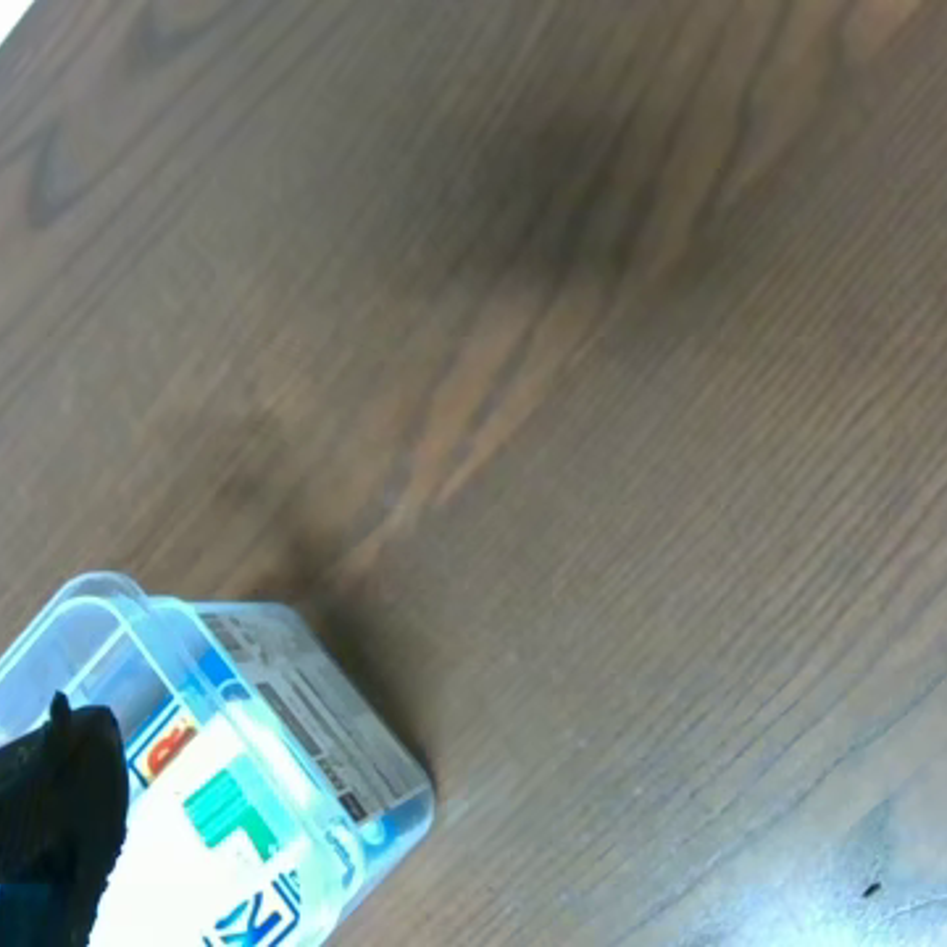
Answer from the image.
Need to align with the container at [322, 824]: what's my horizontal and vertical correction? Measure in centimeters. 7.2 cm left and 14.4 cm down
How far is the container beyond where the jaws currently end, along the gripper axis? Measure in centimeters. 12.8 cm
